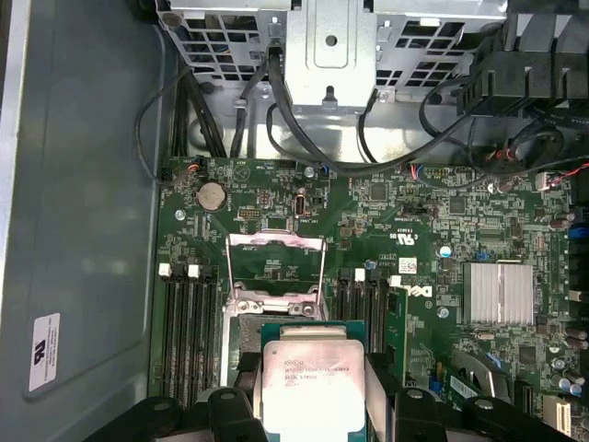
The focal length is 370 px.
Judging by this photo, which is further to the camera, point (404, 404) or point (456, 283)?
point (456, 283)

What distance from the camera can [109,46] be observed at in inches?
7.66

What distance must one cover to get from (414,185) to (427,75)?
7.9cm

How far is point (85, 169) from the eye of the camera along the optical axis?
17.8 cm

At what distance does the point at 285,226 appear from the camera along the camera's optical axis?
26.9 cm

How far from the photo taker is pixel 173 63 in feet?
0.918

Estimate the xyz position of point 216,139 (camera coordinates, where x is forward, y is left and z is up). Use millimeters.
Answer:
(285, 59, 67)

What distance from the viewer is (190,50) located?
0.242 m

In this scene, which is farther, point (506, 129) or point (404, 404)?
point (506, 129)

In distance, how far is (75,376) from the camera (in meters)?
0.180

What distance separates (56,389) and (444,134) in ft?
0.884

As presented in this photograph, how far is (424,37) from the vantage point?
0.217m

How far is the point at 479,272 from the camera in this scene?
0.255 metres

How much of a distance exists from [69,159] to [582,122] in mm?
255

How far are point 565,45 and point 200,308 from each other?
0.906 ft

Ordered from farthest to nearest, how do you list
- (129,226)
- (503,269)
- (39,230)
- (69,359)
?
(503,269)
(129,226)
(69,359)
(39,230)

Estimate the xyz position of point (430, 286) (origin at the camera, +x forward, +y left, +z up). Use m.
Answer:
(0.264, -0.100, -0.045)

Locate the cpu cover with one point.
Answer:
(276,239)

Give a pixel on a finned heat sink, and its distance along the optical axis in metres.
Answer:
(497,293), 0.251 metres
